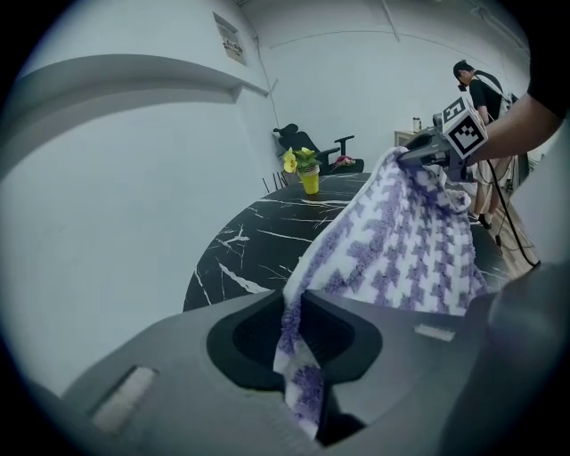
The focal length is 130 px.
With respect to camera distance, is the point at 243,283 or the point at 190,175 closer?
the point at 243,283

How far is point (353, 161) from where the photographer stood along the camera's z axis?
1271mm

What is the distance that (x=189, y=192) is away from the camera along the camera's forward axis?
0.569 m

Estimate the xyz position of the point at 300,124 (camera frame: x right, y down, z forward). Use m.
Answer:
(0.166, -1.286, 1.482)

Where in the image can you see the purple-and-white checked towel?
[401, 240]

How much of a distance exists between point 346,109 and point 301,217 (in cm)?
180.1

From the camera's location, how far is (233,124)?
0.884m

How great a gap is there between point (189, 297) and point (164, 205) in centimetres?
42.8

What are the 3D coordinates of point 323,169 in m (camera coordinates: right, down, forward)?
(0.357, -0.547, 1.253)

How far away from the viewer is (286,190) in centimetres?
55.4

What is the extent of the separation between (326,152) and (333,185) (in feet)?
2.445

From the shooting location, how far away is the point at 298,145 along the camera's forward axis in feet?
4.581

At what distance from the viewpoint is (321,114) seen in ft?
4.497

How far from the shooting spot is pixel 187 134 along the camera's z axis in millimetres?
528

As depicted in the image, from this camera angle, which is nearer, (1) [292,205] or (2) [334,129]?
(1) [292,205]

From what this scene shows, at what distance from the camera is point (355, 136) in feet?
4.823

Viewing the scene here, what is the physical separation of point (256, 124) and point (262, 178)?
21.66 inches

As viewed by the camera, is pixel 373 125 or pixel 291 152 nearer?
pixel 291 152
